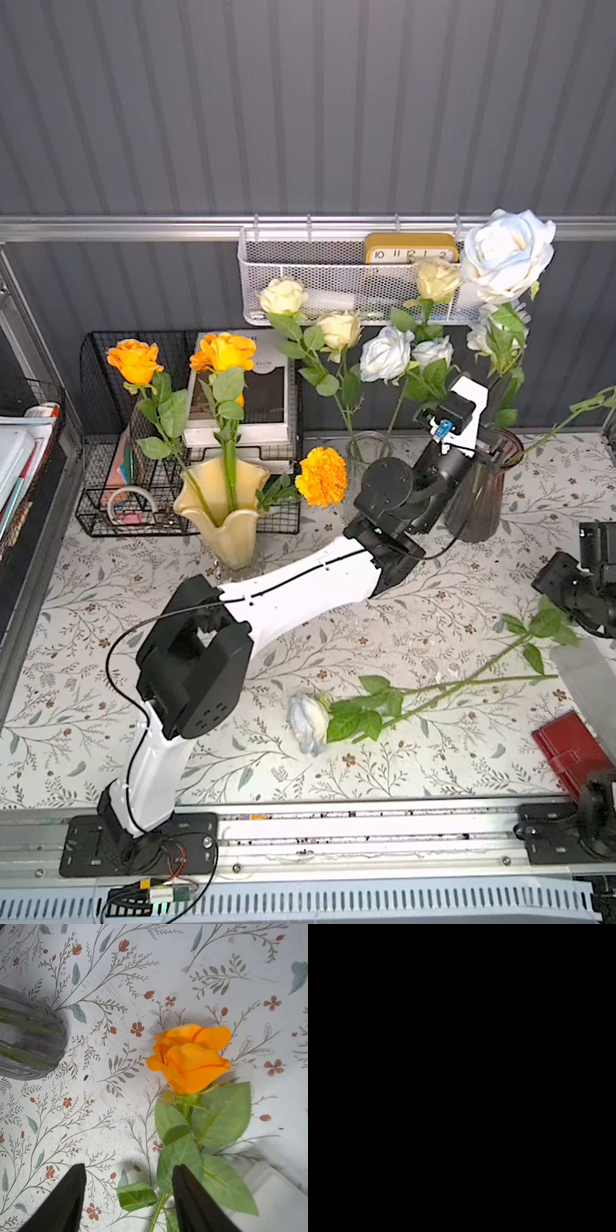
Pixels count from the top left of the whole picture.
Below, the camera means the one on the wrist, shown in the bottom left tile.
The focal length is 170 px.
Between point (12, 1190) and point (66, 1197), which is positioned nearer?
point (66, 1197)

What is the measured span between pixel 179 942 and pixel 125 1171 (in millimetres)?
255

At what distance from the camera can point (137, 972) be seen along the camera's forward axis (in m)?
0.213

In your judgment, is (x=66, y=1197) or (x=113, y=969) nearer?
(x=66, y=1197)

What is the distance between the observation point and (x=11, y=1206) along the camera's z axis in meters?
0.233

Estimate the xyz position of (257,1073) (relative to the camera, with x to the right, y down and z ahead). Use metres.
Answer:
(0.095, -0.005, 0.178)

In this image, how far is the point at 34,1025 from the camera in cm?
18.1

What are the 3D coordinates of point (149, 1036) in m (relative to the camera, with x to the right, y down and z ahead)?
(-0.007, -0.046, 0.204)

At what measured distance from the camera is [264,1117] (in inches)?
6.85

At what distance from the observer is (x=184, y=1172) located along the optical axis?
0.083 m

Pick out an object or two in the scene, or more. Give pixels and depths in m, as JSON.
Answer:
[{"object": "orange rose", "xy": [189, 1058], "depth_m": 0.142}]

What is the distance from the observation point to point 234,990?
0.614ft

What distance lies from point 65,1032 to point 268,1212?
279mm

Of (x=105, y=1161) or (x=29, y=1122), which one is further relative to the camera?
(x=29, y=1122)

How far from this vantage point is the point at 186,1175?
8.1 centimetres

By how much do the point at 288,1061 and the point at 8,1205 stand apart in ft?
1.297

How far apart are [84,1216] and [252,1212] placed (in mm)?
182

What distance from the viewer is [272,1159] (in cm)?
17.1
